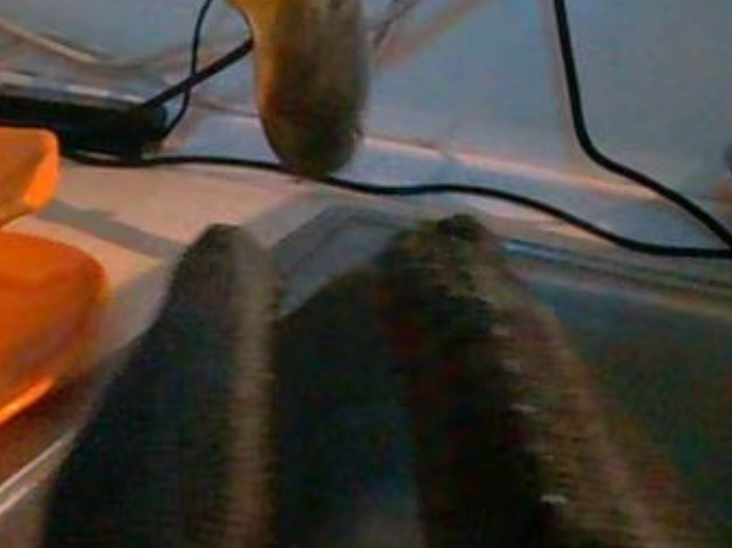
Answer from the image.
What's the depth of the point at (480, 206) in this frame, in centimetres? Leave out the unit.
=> 57.6
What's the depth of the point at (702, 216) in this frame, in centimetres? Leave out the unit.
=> 53.3
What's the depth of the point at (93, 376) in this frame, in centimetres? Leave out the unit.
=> 27.2
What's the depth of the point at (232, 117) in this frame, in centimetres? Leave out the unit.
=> 61.3
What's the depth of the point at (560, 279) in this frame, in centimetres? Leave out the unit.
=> 49.7
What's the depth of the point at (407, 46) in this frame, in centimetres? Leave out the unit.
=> 57.9
